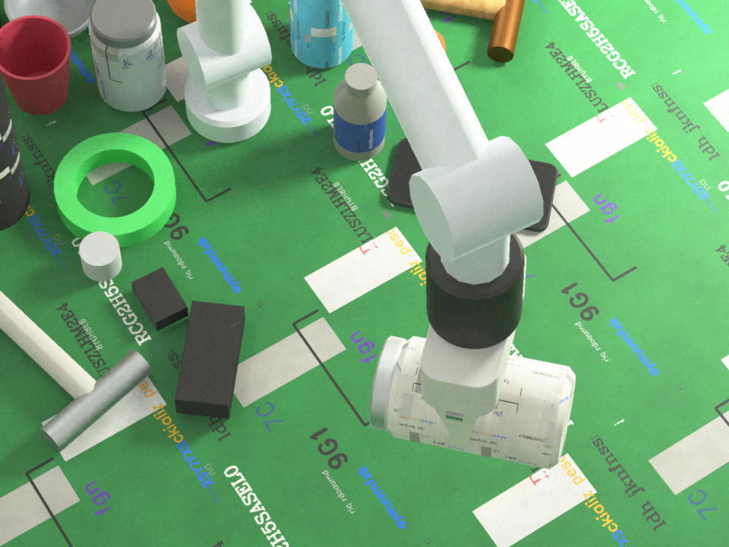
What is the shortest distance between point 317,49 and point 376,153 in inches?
4.66

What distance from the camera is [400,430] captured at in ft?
5.065

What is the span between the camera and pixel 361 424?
1771 millimetres

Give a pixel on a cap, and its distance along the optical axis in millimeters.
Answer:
(100, 256), 1815 millimeters

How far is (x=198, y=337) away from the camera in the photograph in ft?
5.833

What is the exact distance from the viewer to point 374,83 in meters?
1.822

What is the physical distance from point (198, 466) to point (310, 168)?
0.327 metres

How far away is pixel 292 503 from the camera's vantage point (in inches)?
68.23

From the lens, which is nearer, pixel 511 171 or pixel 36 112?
pixel 511 171

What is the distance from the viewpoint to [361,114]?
184.0 centimetres

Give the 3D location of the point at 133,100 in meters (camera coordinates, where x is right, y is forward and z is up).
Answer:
(-0.223, 1.905, 0.167)

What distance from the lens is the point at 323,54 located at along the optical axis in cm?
193.1

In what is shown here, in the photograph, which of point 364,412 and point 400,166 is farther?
point 400,166

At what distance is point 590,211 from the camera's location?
188.5 cm

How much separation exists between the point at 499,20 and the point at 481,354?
624 mm

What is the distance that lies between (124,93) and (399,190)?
28.0 centimetres

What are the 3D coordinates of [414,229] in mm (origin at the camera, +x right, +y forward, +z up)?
(48, 1871, 41)
